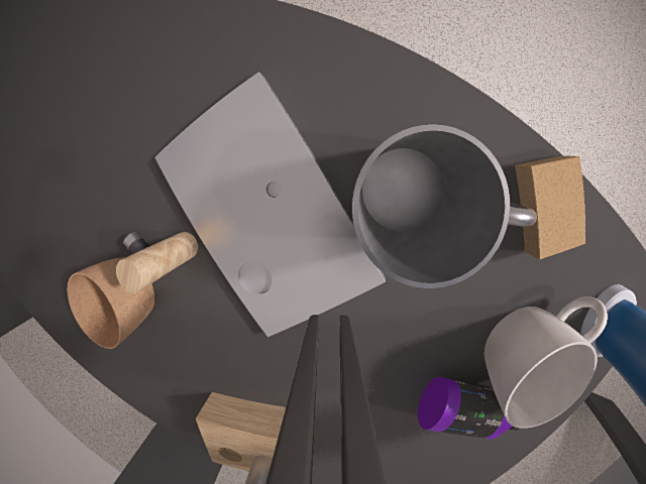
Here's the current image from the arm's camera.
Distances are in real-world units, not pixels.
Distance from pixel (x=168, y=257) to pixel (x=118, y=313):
8 cm
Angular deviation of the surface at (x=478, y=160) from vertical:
1 deg
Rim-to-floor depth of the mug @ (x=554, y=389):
7 cm
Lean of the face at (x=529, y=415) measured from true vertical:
1 deg
